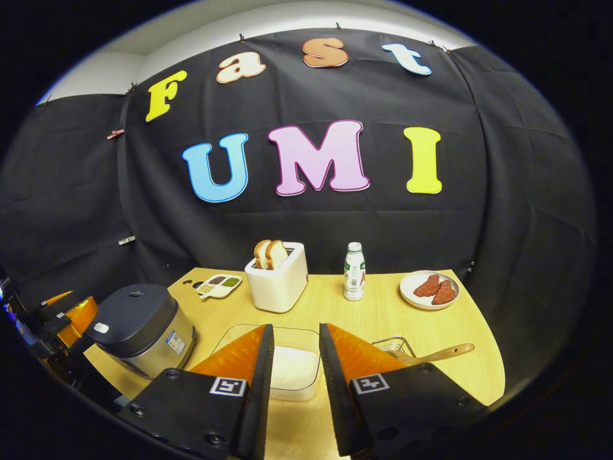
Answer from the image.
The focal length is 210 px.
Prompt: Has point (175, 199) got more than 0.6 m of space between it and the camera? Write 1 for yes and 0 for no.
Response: 1

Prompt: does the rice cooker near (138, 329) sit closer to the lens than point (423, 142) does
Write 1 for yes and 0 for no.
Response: 1

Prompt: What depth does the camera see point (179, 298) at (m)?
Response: 0.619

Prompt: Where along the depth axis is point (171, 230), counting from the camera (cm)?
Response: 83.5

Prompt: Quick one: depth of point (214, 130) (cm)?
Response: 72.4

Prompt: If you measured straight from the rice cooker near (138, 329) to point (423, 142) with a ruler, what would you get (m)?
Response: 1.075

